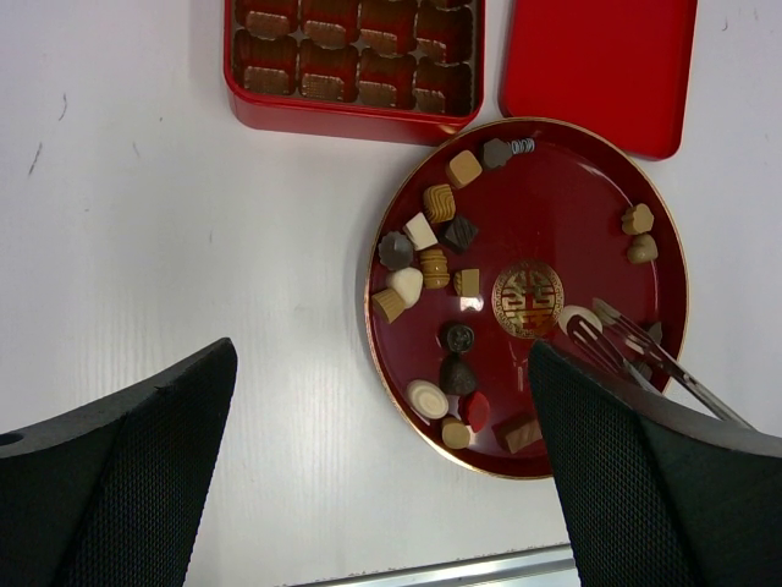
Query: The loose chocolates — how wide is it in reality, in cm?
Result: 2.4 cm.
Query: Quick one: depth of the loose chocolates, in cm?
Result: 37.7 cm.
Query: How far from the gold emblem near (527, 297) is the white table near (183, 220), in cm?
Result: 28.7 cm.
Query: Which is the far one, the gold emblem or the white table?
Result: The gold emblem.
